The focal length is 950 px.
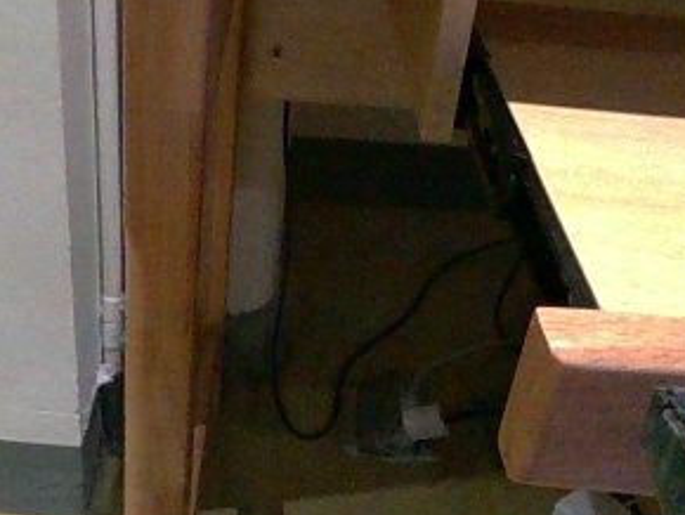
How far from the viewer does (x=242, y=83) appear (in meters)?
0.839

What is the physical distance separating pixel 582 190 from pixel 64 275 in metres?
0.564

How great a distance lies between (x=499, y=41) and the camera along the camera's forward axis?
0.434 m

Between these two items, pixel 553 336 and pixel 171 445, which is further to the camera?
pixel 171 445

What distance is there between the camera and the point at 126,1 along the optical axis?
37.4 cm

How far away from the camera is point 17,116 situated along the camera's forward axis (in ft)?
2.336

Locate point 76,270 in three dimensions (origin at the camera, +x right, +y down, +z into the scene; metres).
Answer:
(-0.234, 0.012, 0.810)

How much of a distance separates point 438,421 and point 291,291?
29.6 centimetres

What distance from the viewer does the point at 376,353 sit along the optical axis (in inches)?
48.98

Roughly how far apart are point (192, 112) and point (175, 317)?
11.5 centimetres

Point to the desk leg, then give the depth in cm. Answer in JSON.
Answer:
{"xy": [166, 346], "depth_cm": 48.3}

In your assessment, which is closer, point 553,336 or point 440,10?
point 553,336

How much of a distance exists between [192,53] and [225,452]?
29.20 inches

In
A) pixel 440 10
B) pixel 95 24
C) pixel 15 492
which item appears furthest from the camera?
pixel 15 492

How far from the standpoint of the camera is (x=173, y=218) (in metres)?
0.438

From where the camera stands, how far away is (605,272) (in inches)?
11.58

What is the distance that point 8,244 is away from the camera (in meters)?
0.776

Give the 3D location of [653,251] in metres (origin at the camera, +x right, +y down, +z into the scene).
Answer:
(0.094, -0.002, 0.310)
